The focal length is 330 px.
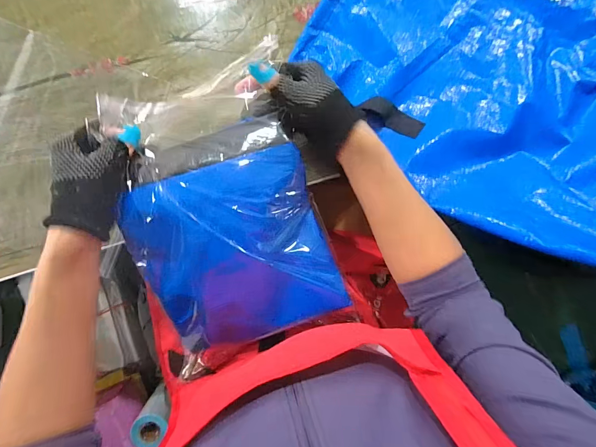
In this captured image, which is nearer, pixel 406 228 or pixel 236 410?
pixel 236 410

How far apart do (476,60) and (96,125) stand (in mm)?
477

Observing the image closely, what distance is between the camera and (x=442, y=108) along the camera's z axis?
17.45 inches

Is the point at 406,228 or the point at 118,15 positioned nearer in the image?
the point at 406,228

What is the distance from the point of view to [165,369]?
1.434 feet

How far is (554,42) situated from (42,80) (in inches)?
26.56

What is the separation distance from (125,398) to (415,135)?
2.545ft

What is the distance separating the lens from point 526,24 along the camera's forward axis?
0.47 m

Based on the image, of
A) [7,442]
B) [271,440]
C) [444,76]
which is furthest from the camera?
[444,76]

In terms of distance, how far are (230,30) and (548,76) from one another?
430 mm

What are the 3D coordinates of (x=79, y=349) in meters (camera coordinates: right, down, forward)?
(-0.198, 0.114, 0.288)

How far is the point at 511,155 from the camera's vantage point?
439 millimetres

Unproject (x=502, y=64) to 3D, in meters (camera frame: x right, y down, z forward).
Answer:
(0.276, -0.216, 0.459)

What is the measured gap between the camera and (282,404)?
0.24 m

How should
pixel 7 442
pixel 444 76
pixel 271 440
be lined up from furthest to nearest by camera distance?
pixel 444 76 > pixel 7 442 > pixel 271 440

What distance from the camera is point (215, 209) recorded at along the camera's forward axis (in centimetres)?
32.5

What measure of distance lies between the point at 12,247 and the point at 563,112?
2.392 feet

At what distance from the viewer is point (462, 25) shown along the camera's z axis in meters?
0.47

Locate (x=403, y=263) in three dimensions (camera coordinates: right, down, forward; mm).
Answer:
(116, 44, 366)

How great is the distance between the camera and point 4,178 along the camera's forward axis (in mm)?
387

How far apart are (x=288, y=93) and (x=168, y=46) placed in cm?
21.1

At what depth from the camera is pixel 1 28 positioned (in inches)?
15.48

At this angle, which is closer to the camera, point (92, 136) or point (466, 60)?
point (92, 136)
